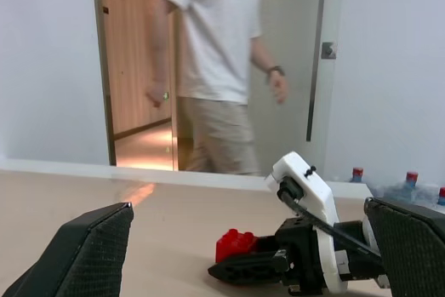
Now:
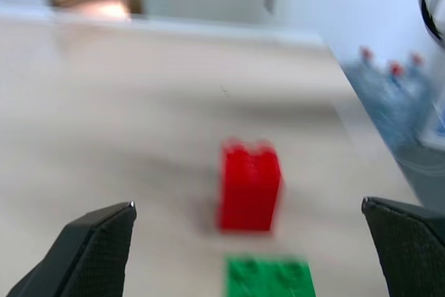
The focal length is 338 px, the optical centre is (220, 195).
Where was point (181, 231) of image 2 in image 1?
out of view
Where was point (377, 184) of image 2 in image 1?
out of view
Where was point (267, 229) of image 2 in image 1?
out of view
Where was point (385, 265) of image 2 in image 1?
on the gripper
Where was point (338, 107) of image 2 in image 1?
hidden
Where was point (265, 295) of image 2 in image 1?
out of view
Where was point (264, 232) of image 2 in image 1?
out of view
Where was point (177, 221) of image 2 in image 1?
out of view
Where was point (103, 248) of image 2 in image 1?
on the gripper
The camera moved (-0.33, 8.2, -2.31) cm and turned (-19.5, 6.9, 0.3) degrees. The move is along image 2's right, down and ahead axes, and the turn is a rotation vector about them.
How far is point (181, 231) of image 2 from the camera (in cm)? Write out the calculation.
Match in image 1: out of view, so can't triangulate
Depth ~ 18.7 cm
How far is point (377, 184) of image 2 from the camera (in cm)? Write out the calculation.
Match in image 1: out of view, so can't triangulate
Depth ~ 23.8 cm
